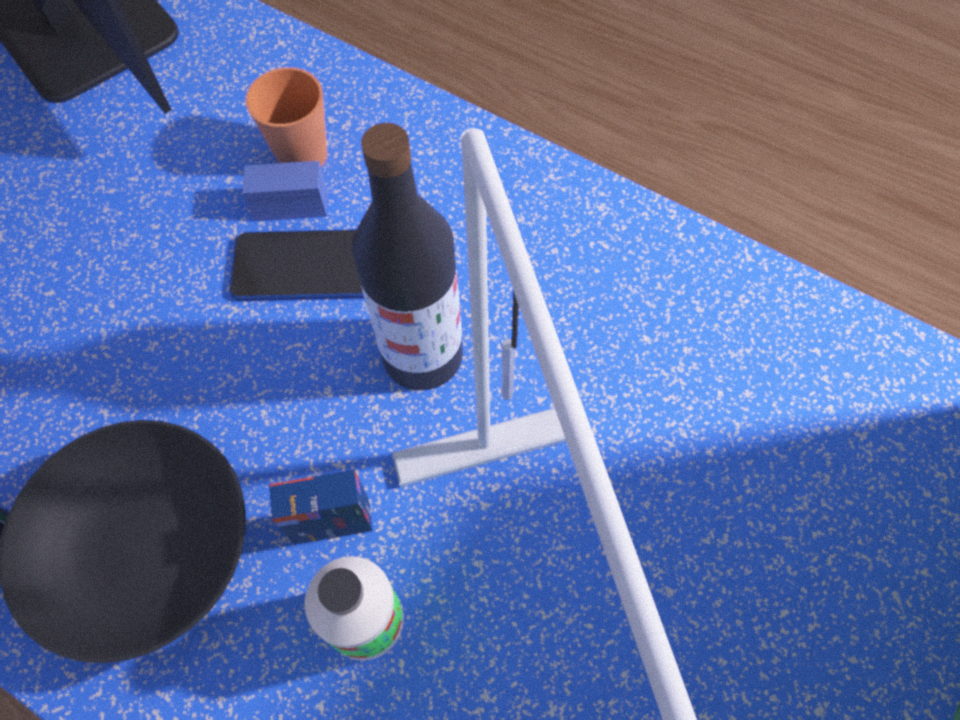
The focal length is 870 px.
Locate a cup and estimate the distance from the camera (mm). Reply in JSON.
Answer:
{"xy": [289, 105], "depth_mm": 884}

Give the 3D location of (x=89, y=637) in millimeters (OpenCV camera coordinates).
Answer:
(-307, 218, 681)

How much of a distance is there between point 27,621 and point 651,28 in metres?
1.880

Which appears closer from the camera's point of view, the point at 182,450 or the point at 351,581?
the point at 351,581

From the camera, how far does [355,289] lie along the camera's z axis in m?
0.832

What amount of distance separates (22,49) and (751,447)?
889 mm

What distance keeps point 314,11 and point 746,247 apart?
5.270ft

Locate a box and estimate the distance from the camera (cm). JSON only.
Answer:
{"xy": [321, 507], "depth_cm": 66.2}

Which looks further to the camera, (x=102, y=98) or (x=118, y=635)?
(x=102, y=98)

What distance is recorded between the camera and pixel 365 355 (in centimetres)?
81.0

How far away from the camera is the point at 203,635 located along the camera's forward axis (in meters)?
0.704

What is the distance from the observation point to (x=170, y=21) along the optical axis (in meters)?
0.986

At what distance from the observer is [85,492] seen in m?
0.740

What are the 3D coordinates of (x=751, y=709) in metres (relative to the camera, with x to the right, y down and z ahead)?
(0.211, 0.271, 0.673)

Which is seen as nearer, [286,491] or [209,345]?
[286,491]

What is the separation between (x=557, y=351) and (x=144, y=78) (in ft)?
2.066

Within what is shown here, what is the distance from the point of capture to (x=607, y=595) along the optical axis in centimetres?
71.2

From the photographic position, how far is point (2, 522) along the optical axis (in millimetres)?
704

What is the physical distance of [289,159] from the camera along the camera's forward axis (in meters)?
0.873
